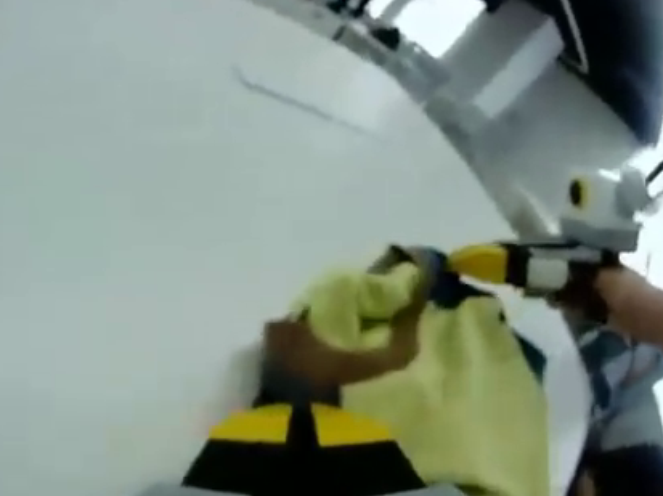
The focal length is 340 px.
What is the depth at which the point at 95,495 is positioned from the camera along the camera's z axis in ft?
0.248

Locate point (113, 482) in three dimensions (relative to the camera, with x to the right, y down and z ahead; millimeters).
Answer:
(-78, 86, 83)

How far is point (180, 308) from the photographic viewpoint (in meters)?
0.149

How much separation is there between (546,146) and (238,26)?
513.5cm

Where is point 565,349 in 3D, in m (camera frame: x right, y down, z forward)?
(0.491, 0.199, 0.562)

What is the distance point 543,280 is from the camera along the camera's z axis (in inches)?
9.31

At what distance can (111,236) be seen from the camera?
0.145 meters

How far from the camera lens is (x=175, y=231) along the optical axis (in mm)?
174

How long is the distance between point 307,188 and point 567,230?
244 mm

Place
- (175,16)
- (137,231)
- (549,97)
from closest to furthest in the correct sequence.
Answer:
(137,231) < (175,16) < (549,97)

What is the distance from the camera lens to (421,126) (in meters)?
0.805

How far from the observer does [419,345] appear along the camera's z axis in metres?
0.202

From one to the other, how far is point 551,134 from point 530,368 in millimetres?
5331

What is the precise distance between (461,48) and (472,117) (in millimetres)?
1236

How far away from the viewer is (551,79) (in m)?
4.038

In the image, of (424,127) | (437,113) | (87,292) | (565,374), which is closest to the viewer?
(87,292)

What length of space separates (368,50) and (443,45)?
4.074 meters

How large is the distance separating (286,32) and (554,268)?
697 millimetres

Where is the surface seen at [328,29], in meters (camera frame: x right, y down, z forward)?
(0.013, -1.552, 2.076)

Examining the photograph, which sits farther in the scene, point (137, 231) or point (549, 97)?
point (549, 97)

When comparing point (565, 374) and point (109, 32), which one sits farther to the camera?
point (565, 374)

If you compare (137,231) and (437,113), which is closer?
(137,231)

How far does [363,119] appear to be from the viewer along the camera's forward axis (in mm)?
522
